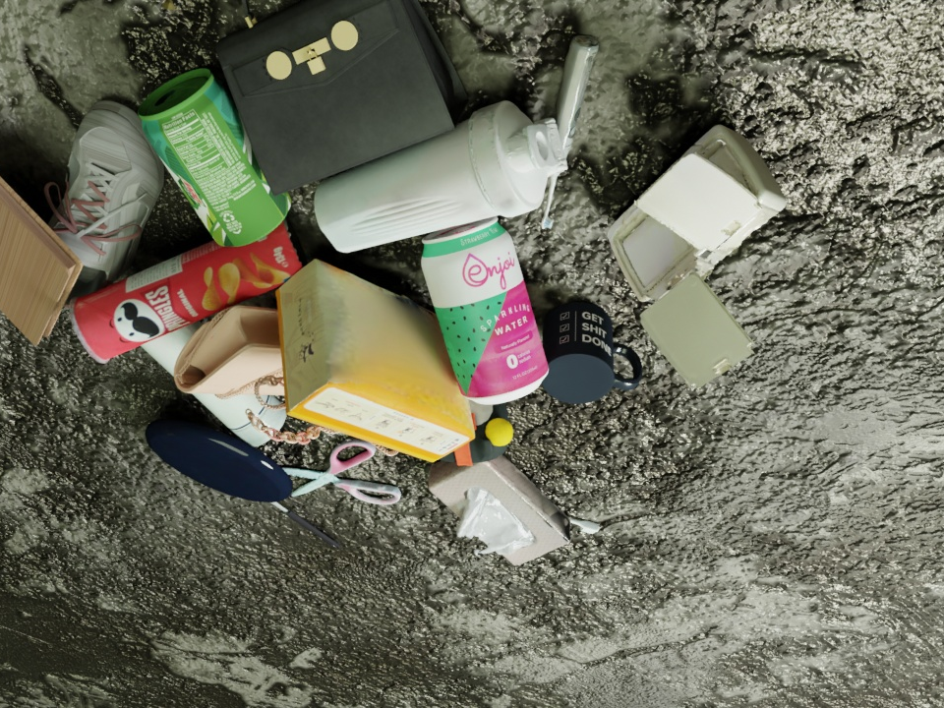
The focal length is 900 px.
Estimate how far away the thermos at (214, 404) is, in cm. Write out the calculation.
Opposite edges: (159, 337), (269, 441)
Actual size across the line of sight ≈ 17.2 cm
Size in the image = √((269 − 159)² + (441 − 337)²) = 151 px
Depth = focal length × actual size ÷ size in the image = 900 × 17.2 ÷ 151 = 102.5 cm
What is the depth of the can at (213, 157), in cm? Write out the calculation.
Opposite edges: (166, 82), (260, 239)
Actual size across the line of sight ≈ 16.6 cm
Size in the image = √((260 − 166)² + (239 − 82)²) = 183 px
Depth = focal length × actual size ÷ size in the image = 900 × 16.6 ÷ 183 = 81.6 cm
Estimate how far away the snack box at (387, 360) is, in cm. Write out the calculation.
Opposite edges: (278, 289), (474, 435)
Actual size across the line of sight ≈ 23.9 cm
Size in the image = √((474 − 278)² + (435 − 289)²) = 244 px
Depth = focal length × actual size ÷ size in the image = 900 × 23.9 ÷ 244 = 88.2 cm
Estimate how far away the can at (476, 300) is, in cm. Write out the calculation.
Opposite edges: (460, 226), (509, 401)
Actual size across the line of sight ≈ 17.3 cm
Size in the image = √((509 − 460)² + (401 − 226)²) = 182 px
Depth = focal length × actual size ÷ size in the image = 900 × 17.3 ÷ 182 = 85.5 cm
